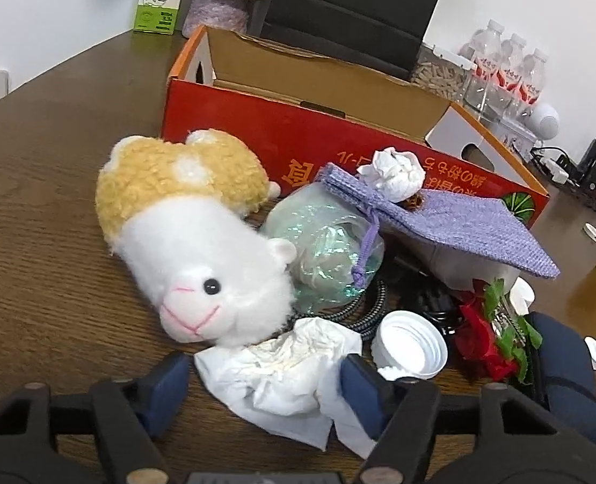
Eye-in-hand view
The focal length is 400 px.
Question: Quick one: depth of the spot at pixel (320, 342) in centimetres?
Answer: About 16.6 cm.

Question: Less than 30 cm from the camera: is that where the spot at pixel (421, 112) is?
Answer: No.

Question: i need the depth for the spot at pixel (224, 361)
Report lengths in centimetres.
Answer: About 15.6 cm.

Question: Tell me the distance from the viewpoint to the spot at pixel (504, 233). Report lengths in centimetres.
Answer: About 20.7 cm.

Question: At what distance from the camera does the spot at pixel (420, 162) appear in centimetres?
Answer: About 27.5 cm.

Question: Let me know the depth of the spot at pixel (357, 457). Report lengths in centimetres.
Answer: About 15.3 cm.

